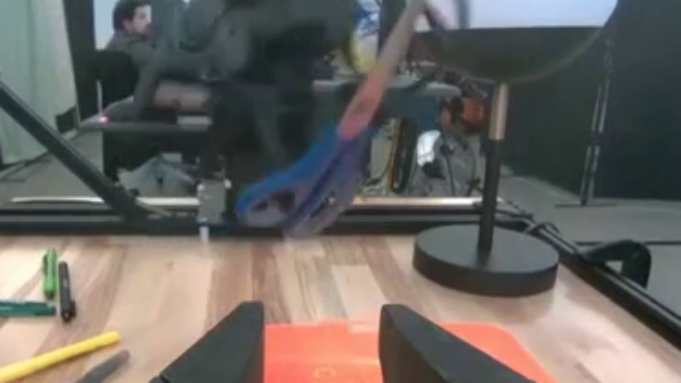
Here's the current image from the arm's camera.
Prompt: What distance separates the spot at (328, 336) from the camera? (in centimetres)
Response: 47.6 cm

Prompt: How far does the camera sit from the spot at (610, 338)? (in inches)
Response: 21.6 in

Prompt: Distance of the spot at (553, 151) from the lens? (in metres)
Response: 4.087 m

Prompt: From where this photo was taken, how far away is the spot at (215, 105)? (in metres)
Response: 0.377 m

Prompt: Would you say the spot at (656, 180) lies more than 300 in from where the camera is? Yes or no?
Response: No

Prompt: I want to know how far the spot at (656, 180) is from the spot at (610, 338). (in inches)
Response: 148.8 in

